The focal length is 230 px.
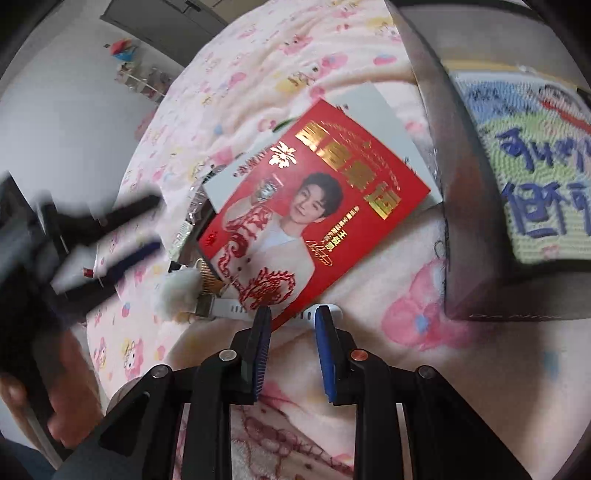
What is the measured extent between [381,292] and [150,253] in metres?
0.169

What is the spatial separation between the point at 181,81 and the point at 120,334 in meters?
1.025

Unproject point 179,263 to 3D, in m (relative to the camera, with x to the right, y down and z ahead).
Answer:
(-0.132, 0.012, 0.242)

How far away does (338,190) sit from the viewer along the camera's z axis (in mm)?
124

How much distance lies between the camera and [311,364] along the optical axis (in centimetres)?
13.4

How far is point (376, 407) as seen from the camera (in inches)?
2.02

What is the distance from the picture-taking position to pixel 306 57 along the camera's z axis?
0.256m

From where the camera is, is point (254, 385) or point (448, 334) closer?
point (254, 385)

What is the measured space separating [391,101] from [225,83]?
1.360 feet

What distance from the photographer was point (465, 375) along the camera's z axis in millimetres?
85

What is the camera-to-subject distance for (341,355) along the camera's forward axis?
0.256 feet

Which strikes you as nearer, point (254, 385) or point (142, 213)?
point (254, 385)

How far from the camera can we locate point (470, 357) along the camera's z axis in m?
0.089

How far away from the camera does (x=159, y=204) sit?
11.4 centimetres

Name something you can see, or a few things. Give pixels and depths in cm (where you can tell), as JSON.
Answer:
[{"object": "white card", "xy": [384, 122]}, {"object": "dark box", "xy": [465, 229]}, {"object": "red printed card", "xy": [314, 207], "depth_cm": 13.0}, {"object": "pink patterned blanket", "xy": [436, 314], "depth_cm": 10.8}, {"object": "white watch strap", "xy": [233, 307], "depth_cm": 17.1}]

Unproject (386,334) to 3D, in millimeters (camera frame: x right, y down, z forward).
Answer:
(54, 47, 118)

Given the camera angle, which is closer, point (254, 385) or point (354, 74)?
point (254, 385)

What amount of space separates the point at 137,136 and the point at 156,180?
1.950 metres
